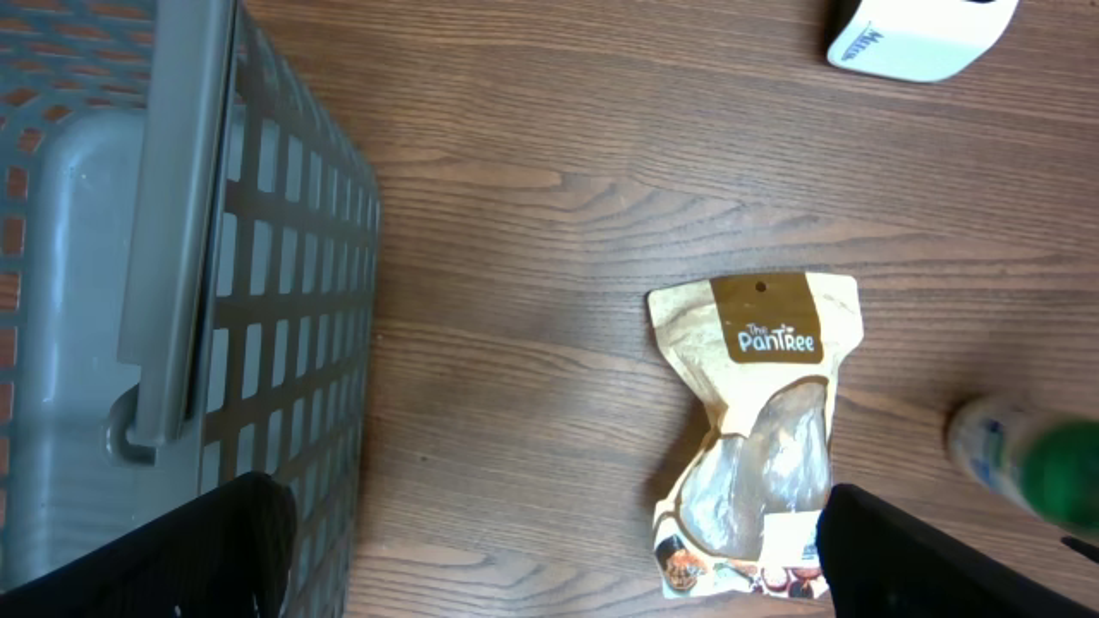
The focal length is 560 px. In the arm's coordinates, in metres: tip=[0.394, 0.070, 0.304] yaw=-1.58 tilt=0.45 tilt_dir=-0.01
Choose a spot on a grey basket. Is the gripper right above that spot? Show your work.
Grey basket: pixel (193, 212)
Where the gripper would land: (550, 353)
Offset right in the picture ~ -0.094 m
Offset up in the picture ~ 0.058 m
Picture right, in the arm's axes = (cos(yaw), sin(yaw)) = (cos(-1.58), sin(-1.58)) = (-0.009, -1.000)
Picture up, in the arm's axes = (-sin(yaw), cos(yaw)) = (1.000, -0.009)
Move = offset right * picture right + offset up * picture up = -0.094 * (-0.009, -1.000) + 0.058 * (1.000, -0.009) = (0.059, 0.093) m
Goal = tip + move = (0.394, 0.070) + (0.059, 0.093) = (0.453, 0.163) m
Distance to move = sqrt(0.059**2 + 0.093**2) = 0.110 m
Lined up (within 0.02 m)? 0.110 >= 0.02, so no
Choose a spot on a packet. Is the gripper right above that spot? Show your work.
Packet: pixel (758, 332)
Where the gripper would land: (550, 353)
Offset right in the picture ~ 0.139 m
Offset up in the picture ~ 0.018 m
Picture right, in the arm's axes = (cos(yaw), sin(yaw)) = (cos(-1.58), sin(-1.58)) = (-0.009, -1.000)
Picture up, in the arm's axes = (-sin(yaw), cos(yaw)) = (1.000, -0.009)
Move = offset right * picture right + offset up * picture up = 0.139 * (-0.009, -1.000) + 0.018 * (1.000, -0.009) = (0.017, -0.139) m
Goal = tip + move = (0.394, 0.070) + (0.017, -0.139) = (0.411, -0.069) m
Distance to move = sqrt(0.017**2 + (-0.139)**2) = 0.140 m
Lined up (within 0.02 m)? 0.140 >= 0.02, so no
